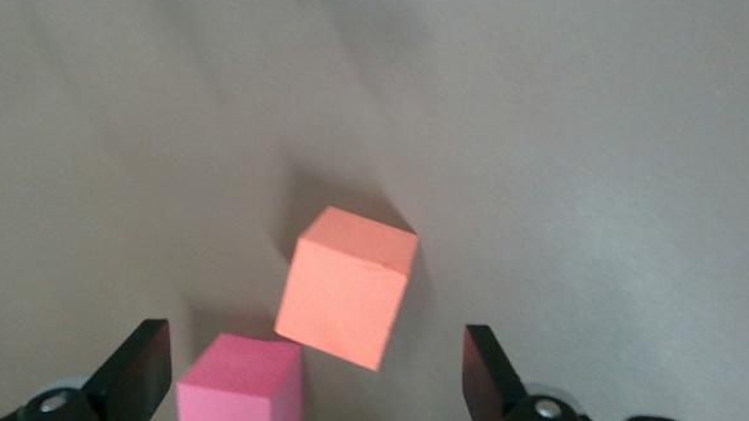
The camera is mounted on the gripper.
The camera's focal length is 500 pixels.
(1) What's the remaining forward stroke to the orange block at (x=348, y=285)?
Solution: 0.096 m
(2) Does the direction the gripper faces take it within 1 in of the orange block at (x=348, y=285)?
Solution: yes
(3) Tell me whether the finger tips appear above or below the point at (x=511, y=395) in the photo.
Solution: above
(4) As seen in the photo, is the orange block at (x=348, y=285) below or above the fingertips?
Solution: above
